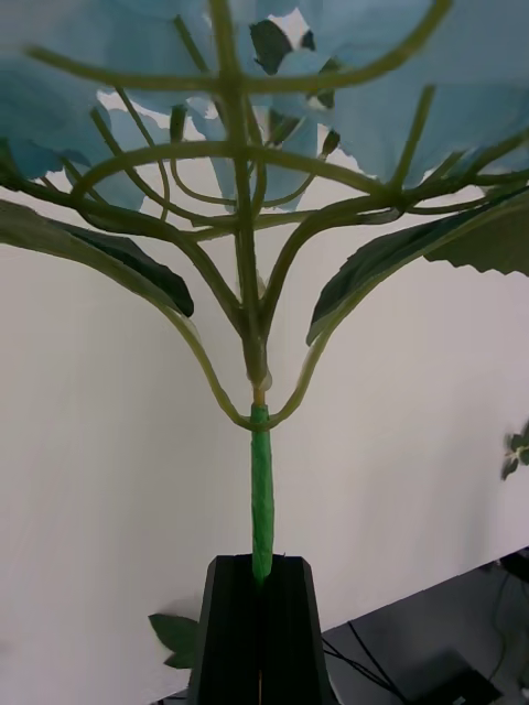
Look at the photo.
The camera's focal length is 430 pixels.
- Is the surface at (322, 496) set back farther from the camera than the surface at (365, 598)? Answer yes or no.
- No
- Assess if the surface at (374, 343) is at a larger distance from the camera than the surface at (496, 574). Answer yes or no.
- No
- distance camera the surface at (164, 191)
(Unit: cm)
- I'd estimate 36.2 cm.
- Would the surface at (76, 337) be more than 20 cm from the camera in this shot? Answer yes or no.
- Yes
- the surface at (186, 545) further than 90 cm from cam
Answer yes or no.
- No
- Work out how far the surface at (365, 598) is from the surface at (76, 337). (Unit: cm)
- About 52.8 cm.
